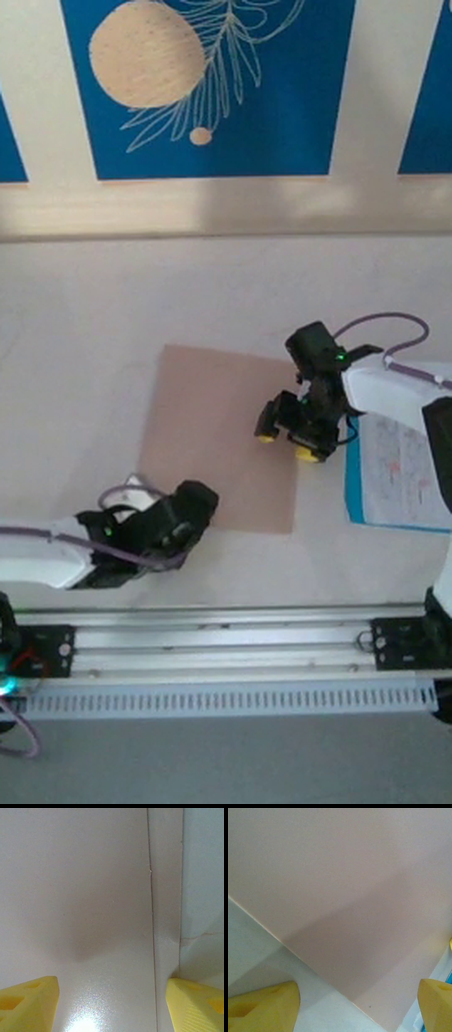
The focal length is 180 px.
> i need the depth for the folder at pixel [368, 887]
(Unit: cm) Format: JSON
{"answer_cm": 10.7}
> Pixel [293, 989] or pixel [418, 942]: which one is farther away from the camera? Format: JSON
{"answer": "pixel [418, 942]"}
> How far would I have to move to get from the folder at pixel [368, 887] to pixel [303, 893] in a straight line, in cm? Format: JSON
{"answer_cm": 4.2}
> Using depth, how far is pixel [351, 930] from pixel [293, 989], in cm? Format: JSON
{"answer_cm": 4.4}
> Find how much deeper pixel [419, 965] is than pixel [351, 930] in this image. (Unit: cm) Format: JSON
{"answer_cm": 7.6}
